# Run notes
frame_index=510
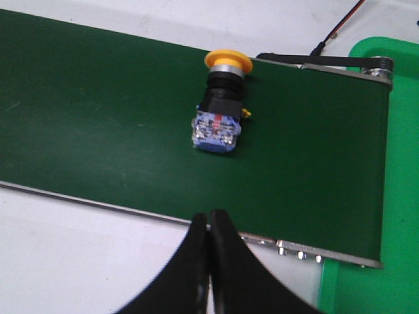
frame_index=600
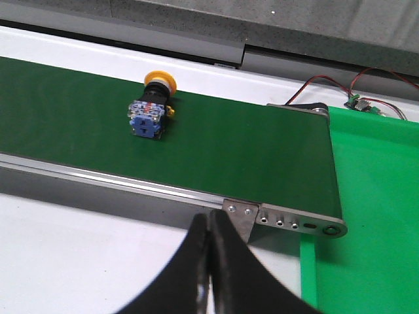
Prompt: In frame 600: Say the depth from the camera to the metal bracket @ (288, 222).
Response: 300 mm.

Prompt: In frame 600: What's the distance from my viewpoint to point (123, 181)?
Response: 306 mm.

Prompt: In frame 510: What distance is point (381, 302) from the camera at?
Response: 292 mm.

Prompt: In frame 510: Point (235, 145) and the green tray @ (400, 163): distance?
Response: 194 mm.

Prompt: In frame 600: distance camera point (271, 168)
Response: 330 mm.

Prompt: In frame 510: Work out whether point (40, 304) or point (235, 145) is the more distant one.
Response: Point (40, 304).

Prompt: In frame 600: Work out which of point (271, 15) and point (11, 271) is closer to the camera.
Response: Point (11, 271).

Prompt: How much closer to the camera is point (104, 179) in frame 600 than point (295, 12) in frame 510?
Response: 72 mm.

